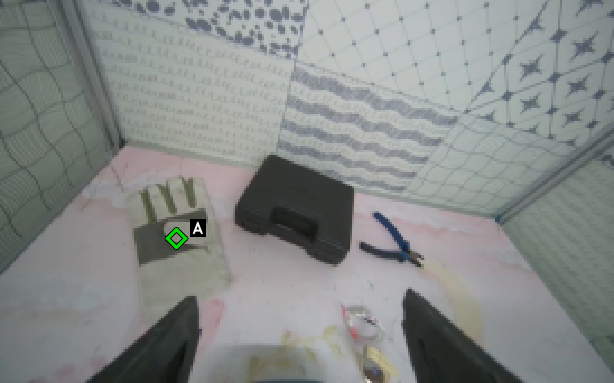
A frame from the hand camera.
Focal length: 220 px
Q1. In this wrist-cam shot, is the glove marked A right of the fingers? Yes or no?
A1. No

